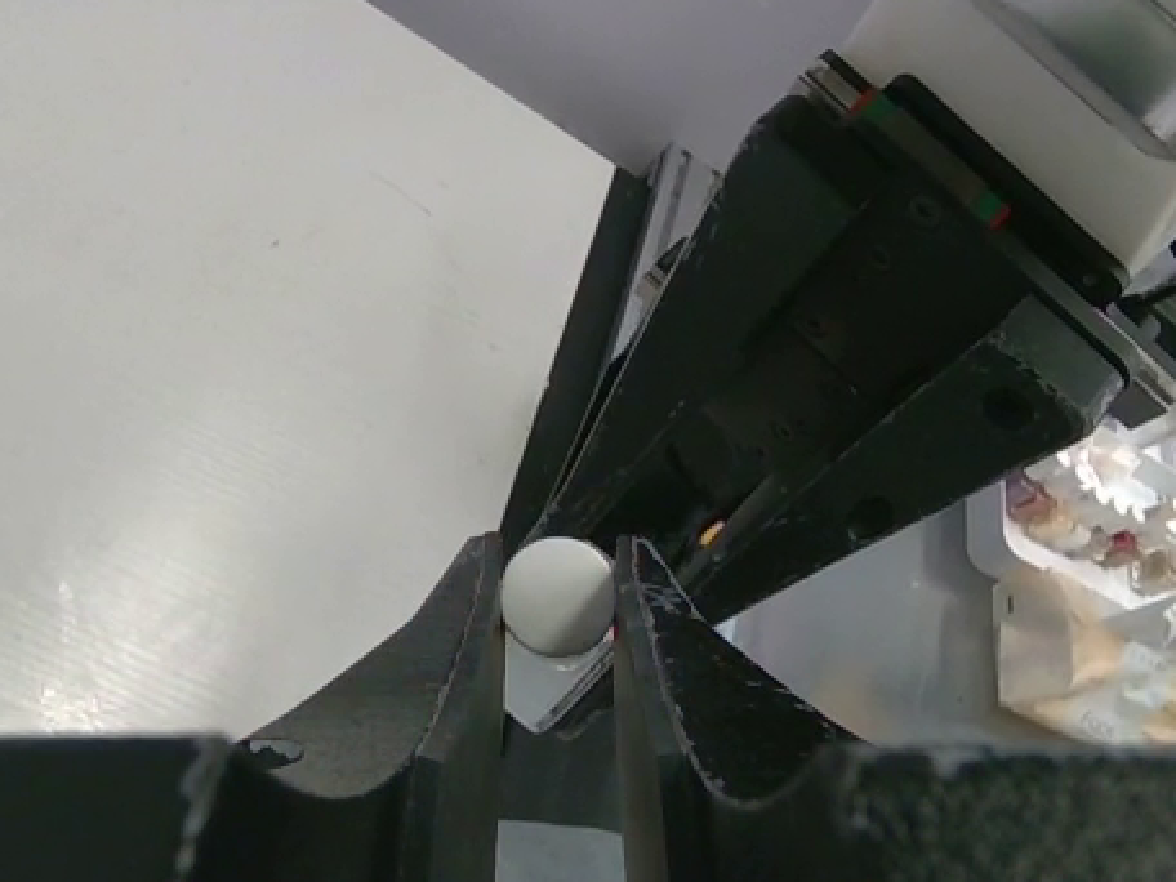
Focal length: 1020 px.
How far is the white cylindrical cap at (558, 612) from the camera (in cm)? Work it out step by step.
Real size ≈ 1.5 cm
Edge pixels: (558, 537), (558, 656)
Size in pixels = 656 - 537 = 119 px
Distance = focal length × real size / size in pixels = 1020 × 1.5 / 119 = 12.9 cm
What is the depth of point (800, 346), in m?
0.19
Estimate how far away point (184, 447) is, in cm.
49.9
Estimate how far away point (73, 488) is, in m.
0.47
